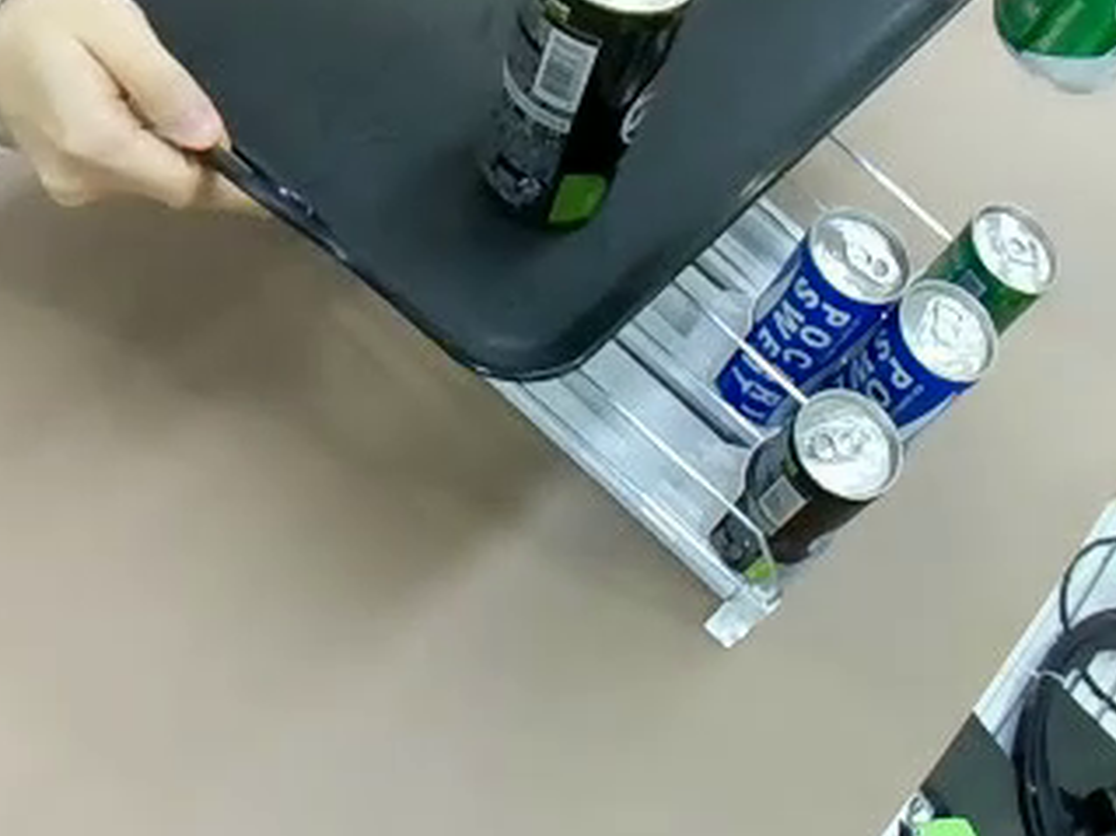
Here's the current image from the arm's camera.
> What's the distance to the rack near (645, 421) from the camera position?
65.6 cm
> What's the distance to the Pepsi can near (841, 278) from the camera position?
54.5 cm
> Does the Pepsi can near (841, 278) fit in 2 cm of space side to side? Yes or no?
No
